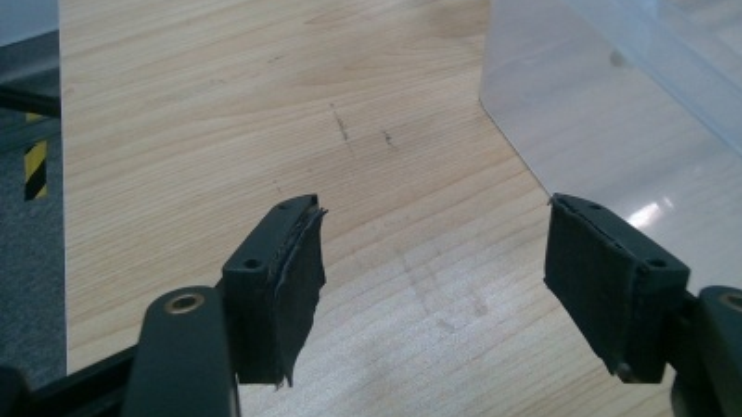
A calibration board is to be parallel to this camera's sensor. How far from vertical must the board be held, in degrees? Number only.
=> 60
